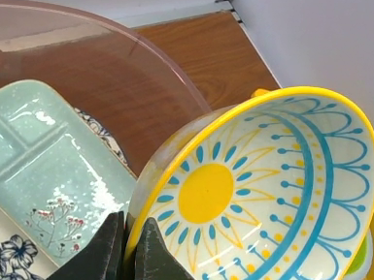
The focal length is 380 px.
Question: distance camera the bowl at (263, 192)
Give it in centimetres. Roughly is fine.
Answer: 19 centimetres

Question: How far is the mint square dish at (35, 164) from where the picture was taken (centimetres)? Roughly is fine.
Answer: 40 centimetres

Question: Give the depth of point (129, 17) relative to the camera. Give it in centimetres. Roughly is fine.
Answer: 65 centimetres

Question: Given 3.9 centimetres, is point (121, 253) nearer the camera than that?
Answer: no

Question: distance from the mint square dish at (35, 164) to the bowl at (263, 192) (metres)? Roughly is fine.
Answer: 0.29 metres

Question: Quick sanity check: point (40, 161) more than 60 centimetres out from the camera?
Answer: no

